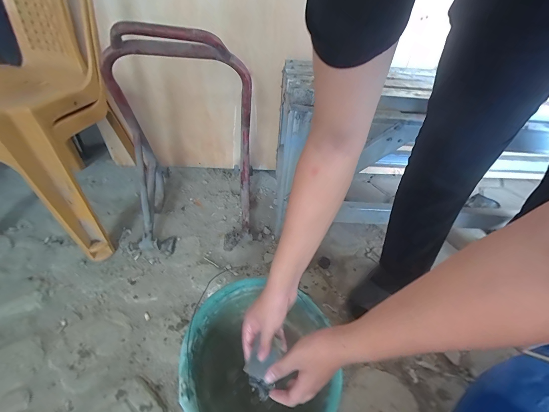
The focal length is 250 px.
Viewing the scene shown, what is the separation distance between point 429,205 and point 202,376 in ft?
1.868

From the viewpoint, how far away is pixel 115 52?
0.519 metres

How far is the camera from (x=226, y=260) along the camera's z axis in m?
0.841

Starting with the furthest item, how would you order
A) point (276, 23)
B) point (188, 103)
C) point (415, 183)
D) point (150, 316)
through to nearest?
point (188, 103)
point (276, 23)
point (150, 316)
point (415, 183)

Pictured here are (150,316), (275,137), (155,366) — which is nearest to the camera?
(155,366)

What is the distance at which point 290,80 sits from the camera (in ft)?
2.211

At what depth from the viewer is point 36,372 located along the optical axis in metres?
0.570

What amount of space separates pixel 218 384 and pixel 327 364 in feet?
0.916

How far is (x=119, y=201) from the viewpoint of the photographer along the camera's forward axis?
0.982 meters

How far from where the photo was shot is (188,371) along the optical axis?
0.428 metres

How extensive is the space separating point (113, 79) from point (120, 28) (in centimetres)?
15.2

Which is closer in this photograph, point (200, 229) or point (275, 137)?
point (200, 229)

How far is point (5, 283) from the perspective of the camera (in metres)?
0.708

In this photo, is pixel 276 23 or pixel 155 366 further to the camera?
pixel 276 23

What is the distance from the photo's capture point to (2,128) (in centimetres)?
58.1

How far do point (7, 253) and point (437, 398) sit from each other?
1.292 meters

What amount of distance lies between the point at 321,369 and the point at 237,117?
2.953 feet

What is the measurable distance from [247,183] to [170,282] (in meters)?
0.400

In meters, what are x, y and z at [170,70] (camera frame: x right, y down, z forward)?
(-0.330, -0.427, 0.787)

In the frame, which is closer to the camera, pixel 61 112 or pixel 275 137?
pixel 61 112

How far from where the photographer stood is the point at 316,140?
0.369 metres

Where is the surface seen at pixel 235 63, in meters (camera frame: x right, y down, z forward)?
(-0.092, -0.336, 0.588)

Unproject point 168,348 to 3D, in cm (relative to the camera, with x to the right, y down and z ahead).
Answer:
(-27.1, 36.2, 63.4)
